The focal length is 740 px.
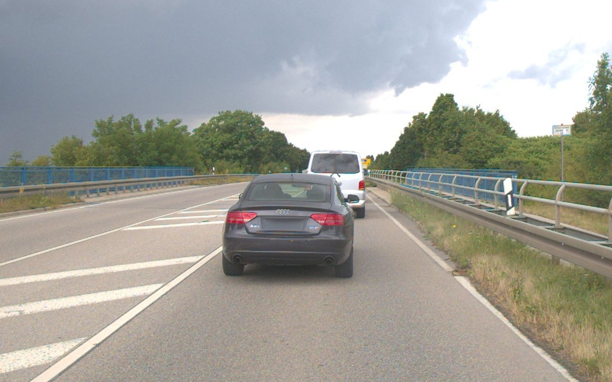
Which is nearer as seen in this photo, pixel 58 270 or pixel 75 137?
pixel 58 270

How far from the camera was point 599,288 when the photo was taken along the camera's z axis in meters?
7.62

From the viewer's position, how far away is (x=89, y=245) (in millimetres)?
14051

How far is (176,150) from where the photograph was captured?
55993mm

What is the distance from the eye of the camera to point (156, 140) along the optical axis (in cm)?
5507

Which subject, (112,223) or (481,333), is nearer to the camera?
(481,333)

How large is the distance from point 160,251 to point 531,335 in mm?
7884

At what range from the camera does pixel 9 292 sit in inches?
357

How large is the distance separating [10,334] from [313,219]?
389 cm

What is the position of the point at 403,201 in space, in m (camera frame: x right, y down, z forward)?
(3.33, 0.34, 25.08)

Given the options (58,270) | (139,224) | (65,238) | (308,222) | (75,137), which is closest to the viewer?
(308,222)

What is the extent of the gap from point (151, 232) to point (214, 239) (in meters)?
2.30

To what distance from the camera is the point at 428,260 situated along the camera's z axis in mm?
12225

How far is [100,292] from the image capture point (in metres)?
8.94

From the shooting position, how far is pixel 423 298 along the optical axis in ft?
28.7

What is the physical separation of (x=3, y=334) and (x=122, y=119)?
5117 centimetres

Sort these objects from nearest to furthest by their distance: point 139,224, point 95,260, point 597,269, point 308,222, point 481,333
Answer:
1. point 481,333
2. point 597,269
3. point 308,222
4. point 95,260
5. point 139,224

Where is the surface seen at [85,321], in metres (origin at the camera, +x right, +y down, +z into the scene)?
(-2.15, 1.22, 7.38)

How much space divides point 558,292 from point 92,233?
450 inches

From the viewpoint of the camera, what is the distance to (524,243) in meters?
10.7

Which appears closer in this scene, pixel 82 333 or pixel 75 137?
pixel 82 333

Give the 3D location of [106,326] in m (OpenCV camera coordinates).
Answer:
(-1.91, 1.24, 7.26)

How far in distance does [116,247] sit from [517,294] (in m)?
8.18
